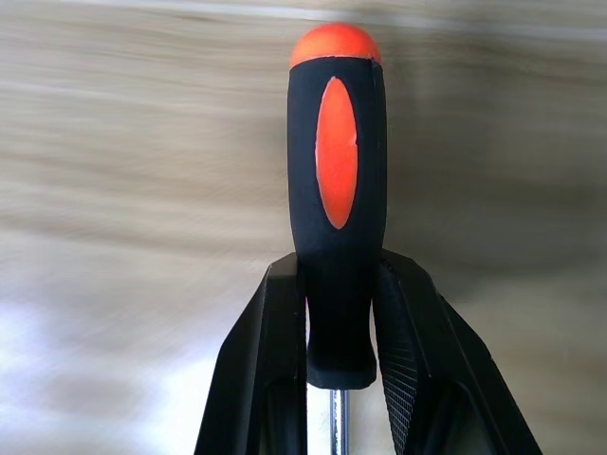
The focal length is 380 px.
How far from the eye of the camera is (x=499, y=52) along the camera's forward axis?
112 mm

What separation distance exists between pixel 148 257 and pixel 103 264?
0.055ft

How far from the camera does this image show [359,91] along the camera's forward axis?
0.082m

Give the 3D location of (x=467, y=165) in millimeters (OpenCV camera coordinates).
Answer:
(50, -19, 113)

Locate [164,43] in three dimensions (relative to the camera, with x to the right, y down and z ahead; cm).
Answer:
(-4.5, -6.2, 12.2)

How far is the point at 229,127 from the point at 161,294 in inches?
2.41

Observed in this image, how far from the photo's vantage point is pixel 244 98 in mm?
120

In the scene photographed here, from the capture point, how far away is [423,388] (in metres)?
0.060

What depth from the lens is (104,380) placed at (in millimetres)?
132

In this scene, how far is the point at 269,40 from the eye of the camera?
0.386 feet

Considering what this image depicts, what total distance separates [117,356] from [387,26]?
0.142 meters

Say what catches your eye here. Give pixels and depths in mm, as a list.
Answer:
- screwdriver (337, 218): 84 mm

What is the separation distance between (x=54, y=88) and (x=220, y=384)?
0.122 metres

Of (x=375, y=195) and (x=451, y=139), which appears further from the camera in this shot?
(x=451, y=139)

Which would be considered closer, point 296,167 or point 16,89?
point 296,167

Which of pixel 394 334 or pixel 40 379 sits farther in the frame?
pixel 40 379

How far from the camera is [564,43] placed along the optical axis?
11.1 cm

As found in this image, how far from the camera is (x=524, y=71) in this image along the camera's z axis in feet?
0.367
